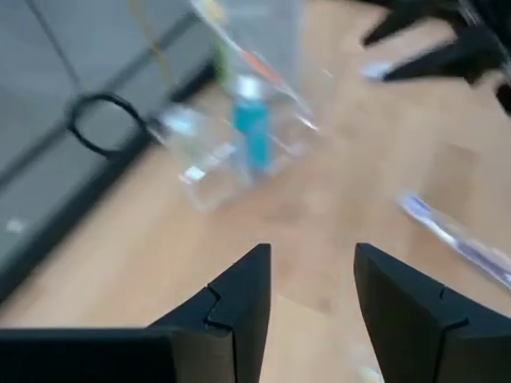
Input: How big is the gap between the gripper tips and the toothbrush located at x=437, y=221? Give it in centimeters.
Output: 27.5 cm, roughly.
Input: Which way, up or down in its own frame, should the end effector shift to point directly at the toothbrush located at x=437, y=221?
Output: Move the gripper down.
